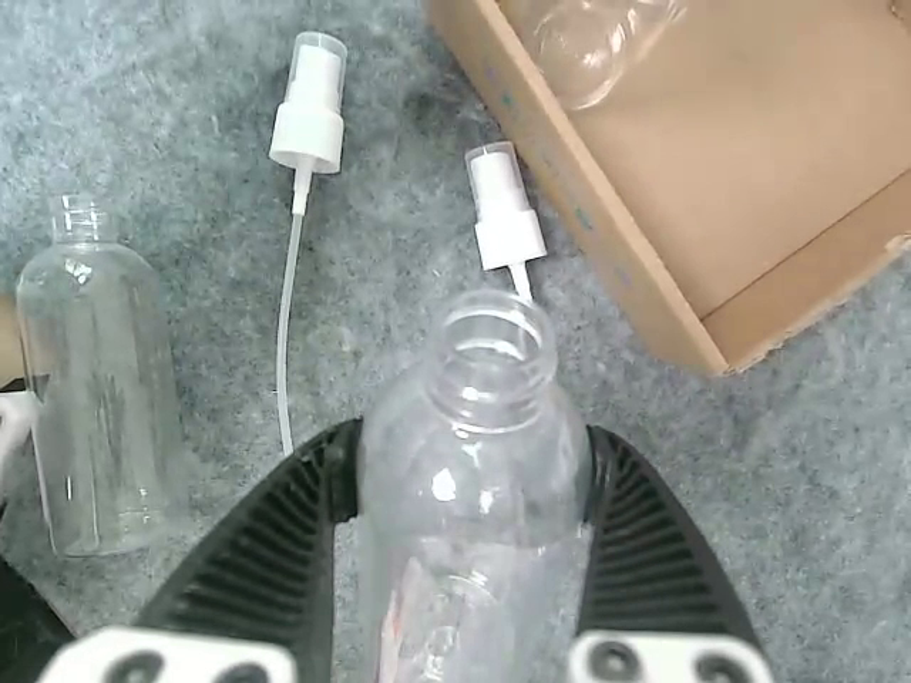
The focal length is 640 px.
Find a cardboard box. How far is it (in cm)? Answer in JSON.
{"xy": [732, 191], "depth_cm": 24.2}
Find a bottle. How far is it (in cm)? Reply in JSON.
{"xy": [476, 458], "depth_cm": 12.0}
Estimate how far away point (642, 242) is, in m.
0.186
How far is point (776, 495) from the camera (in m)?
0.256
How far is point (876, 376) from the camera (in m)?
0.256
